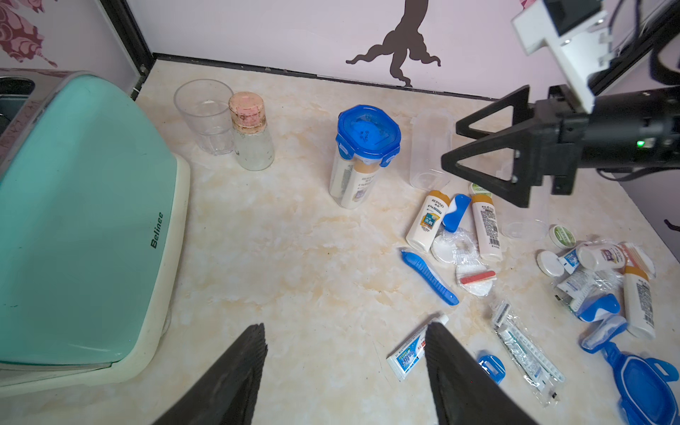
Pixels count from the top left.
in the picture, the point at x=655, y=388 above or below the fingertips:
below
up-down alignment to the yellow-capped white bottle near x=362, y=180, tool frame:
3.8 cm down
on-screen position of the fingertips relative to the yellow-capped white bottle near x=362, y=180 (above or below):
below
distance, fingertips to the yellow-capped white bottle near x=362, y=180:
26.1 cm
